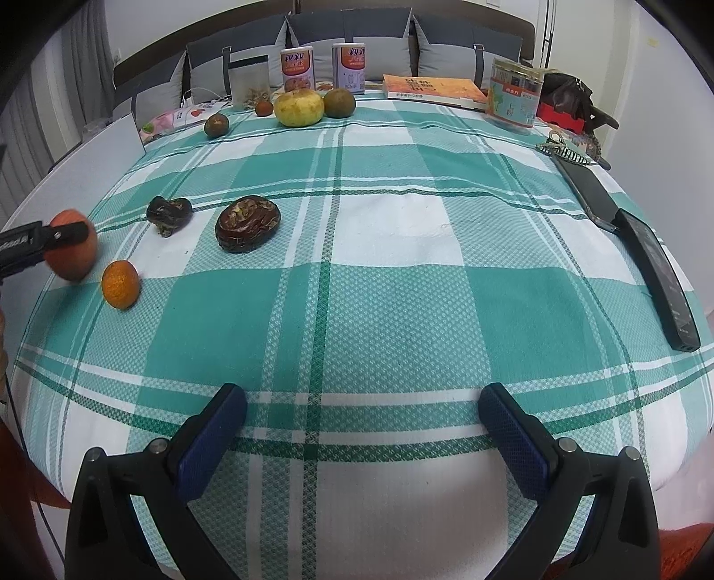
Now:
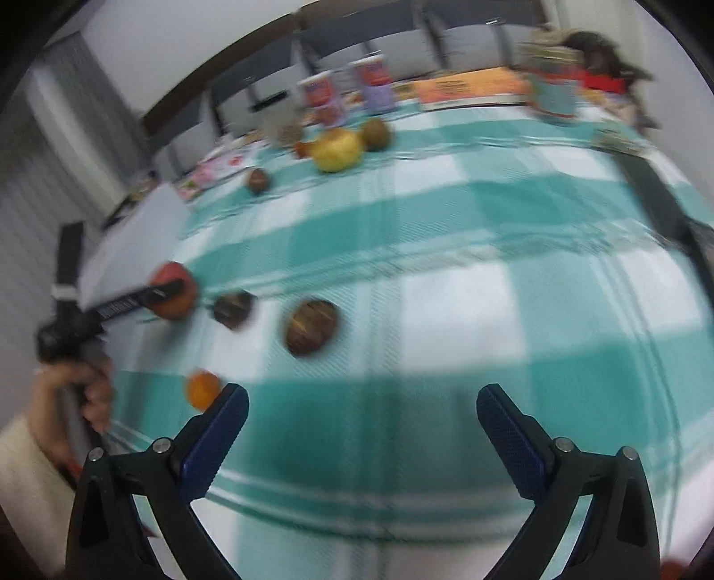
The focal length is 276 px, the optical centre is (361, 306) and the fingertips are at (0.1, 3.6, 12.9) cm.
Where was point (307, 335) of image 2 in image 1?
[242, 224]
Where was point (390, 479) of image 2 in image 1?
[318, 375]
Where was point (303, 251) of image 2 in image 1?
[252, 177]
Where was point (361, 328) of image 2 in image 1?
[300, 230]
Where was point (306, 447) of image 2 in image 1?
[221, 337]
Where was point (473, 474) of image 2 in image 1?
[415, 370]
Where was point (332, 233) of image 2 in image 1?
[283, 165]
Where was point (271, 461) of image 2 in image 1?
[176, 357]
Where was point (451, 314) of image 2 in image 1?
[390, 225]
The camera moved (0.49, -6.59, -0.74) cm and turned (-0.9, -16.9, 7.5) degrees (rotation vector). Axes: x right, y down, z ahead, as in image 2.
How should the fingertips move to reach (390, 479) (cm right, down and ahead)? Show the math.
Same point in image 1: (318, 375)
Lens distortion: too large to triangulate
Estimated depth: about 12.6 cm
Right of the camera: about 1.6 cm
Down from the camera: about 9.3 cm
From the fingertips = (right, down, depth) - fingertips = (1.6, 9.3, 12.6) - (0.1, 3.6, 12.9) = (1.5, 5.7, -0.3) cm
If I closed now, would that point be between the fingertips? no
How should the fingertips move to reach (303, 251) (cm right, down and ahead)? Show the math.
Same point in image 1: (252, 177)
Lens distortion: too large to triangulate
Estimated depth: about 25.5 cm
Right of the camera: about -5.5 cm
Down from the camera: about -5.2 cm
From the fingertips = (right, down, depth) - fingertips = (-5.5, -5.2, 25.5) - (0.1, 3.6, 12.9) = (-5.6, -8.8, 12.6) cm
If I closed now, would that point be between the fingertips? no
